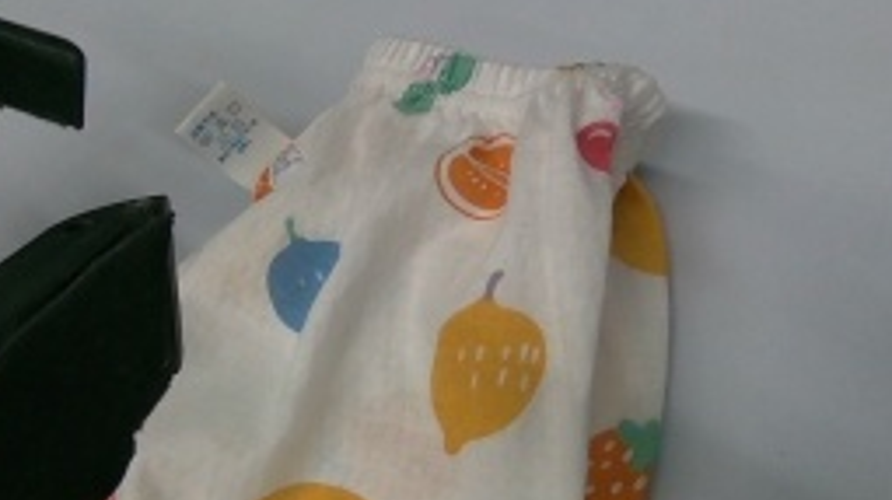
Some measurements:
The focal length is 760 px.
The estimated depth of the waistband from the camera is 21.3 centimeters.
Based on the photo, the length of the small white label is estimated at 2.8 centimeters.
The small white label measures 1.7 centimeters across.
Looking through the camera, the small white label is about 23.4 centimeters away.
